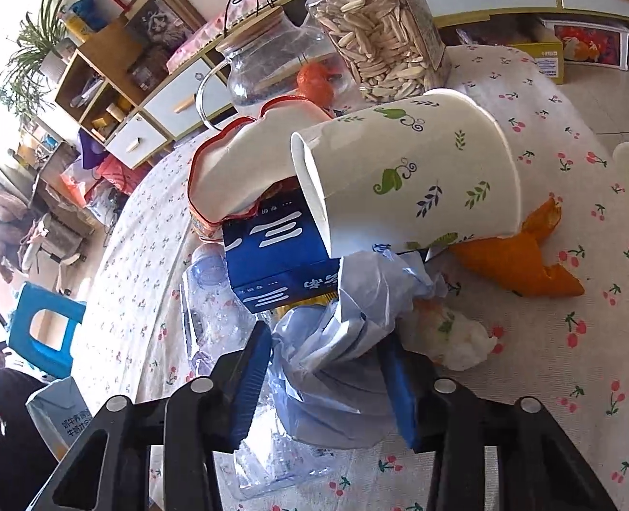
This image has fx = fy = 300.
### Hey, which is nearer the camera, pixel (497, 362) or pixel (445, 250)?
Pixel (497, 362).

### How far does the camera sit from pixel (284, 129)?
14.7cm.

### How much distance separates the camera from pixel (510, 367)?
11.0cm.

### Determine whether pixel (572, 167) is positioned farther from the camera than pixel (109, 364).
No.

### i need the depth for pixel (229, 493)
14.5cm.

